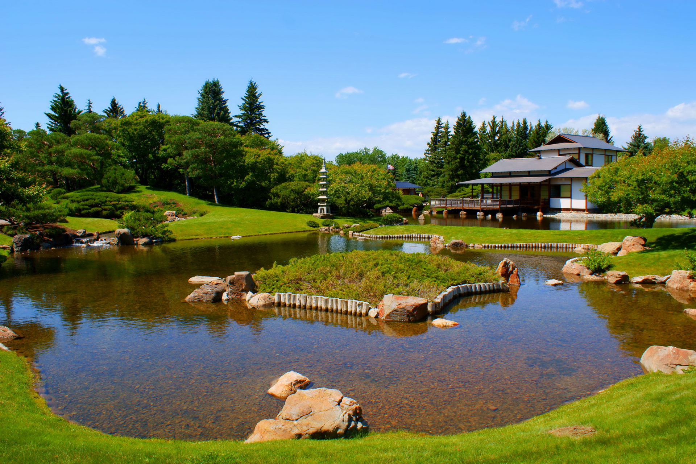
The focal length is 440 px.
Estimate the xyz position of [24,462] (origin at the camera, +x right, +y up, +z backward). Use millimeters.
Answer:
(-4320, -3080, -5871)

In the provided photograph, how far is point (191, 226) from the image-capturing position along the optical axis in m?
44.7

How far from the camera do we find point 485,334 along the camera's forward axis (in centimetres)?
1434

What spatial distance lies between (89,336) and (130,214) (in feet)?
92.6

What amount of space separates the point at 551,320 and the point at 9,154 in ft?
97.3

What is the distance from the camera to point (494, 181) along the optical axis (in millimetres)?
60281

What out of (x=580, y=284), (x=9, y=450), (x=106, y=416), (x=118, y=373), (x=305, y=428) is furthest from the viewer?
(x=580, y=284)

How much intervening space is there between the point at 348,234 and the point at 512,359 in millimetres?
31616

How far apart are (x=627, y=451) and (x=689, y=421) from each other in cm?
122

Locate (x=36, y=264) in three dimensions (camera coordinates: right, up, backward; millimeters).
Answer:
(-20065, -2064, -28250)

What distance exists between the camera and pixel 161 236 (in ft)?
130

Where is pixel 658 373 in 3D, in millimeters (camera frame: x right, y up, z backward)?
(7266, -3309, -10266)

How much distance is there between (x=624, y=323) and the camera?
49.5ft

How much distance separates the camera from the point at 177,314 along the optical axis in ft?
56.2

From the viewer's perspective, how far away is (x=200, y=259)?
29859 mm

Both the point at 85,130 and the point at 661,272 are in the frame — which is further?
the point at 85,130

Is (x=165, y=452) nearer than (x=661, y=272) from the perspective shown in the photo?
Yes

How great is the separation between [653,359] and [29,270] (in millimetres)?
30612

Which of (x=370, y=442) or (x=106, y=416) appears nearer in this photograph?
(x=370, y=442)

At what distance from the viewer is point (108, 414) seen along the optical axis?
31.4ft

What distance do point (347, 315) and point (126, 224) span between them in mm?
30274

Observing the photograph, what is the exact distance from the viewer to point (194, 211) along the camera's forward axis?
5428cm

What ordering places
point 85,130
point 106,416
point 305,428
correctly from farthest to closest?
point 85,130 → point 106,416 → point 305,428
